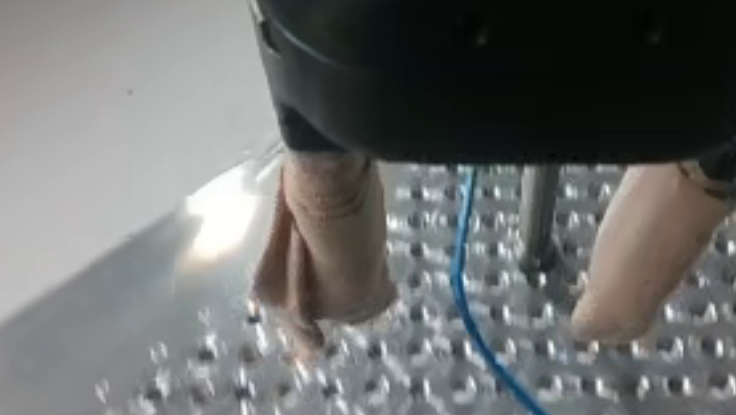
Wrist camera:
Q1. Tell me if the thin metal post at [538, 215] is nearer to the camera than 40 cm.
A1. Yes.

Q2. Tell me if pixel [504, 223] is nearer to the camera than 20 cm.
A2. No.

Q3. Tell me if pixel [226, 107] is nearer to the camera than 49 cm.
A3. Yes.

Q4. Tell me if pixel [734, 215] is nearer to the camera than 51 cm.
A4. Yes.

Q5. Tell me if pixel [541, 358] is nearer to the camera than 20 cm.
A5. No.

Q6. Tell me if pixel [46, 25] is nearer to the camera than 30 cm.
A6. No.

